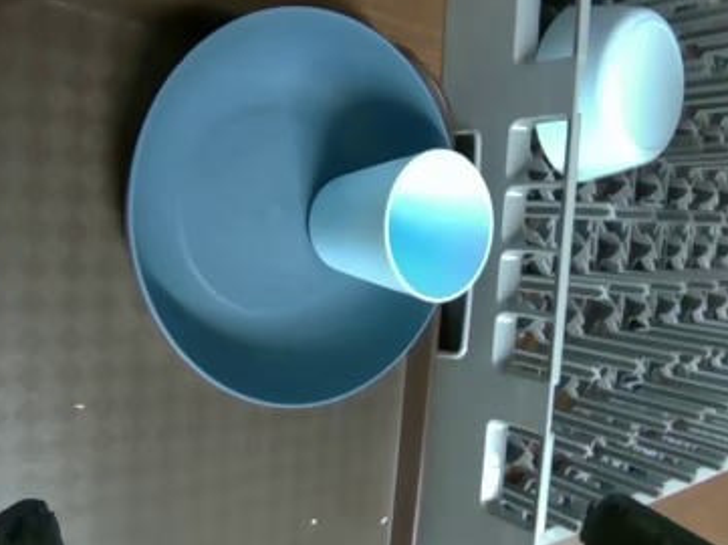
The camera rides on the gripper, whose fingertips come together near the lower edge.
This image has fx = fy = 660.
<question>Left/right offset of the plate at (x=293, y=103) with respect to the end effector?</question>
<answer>Left: 0.5 in.</answer>
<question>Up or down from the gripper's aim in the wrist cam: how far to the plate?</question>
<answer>Up: 0.3 in.</answer>
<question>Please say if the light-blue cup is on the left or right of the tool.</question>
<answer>Right.</answer>
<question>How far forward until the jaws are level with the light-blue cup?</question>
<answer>10.9 in.</answer>
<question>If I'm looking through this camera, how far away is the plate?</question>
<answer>14.6 in.</answer>
